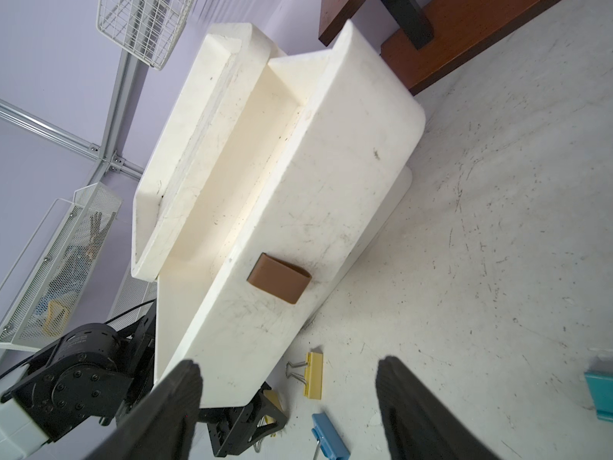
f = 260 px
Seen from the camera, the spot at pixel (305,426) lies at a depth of 35.0 centimeters.
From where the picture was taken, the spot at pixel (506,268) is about 24.9 centimeters away.
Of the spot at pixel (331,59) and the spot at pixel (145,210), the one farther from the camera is the spot at pixel (145,210).
